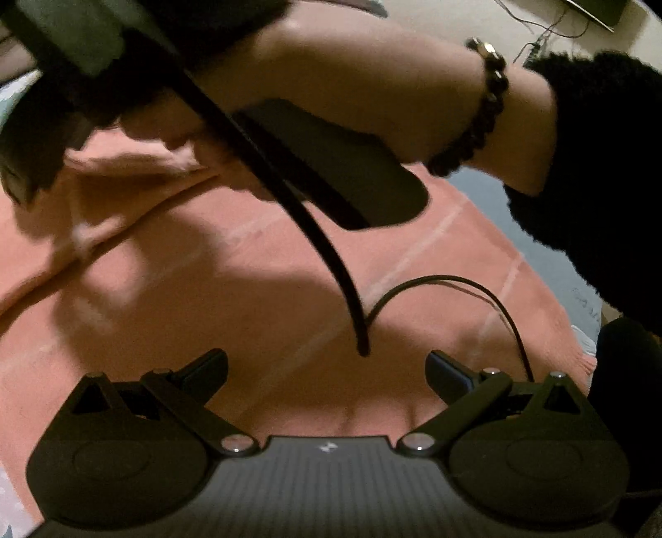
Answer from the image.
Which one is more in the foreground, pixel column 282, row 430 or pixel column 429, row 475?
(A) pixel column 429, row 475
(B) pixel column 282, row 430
A
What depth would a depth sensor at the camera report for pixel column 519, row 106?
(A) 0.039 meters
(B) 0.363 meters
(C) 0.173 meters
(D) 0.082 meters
D
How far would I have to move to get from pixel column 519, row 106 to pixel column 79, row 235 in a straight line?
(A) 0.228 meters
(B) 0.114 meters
A
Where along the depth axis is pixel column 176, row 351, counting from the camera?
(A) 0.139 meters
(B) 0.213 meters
A
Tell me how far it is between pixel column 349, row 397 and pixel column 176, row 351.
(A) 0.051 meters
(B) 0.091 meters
B
